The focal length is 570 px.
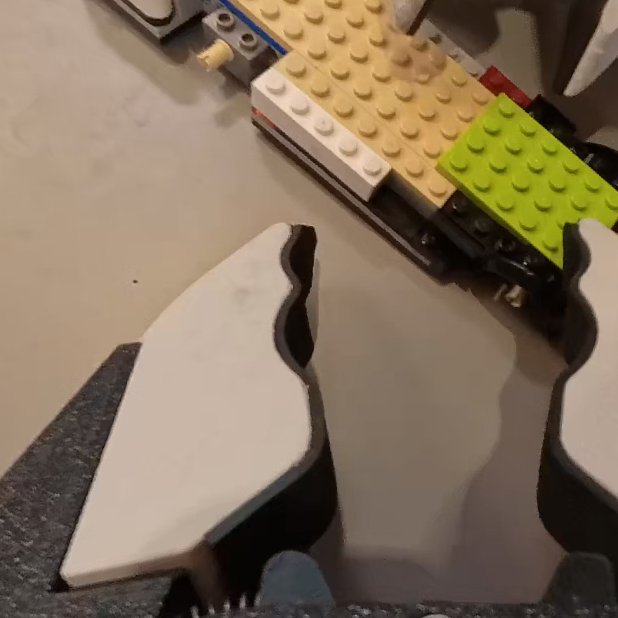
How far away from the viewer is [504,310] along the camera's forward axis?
0.159 m

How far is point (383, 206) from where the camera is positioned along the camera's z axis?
0.502ft

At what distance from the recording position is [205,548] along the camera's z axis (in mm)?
68

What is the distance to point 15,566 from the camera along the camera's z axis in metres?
0.071

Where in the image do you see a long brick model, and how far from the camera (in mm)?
[321, 17], 152 mm
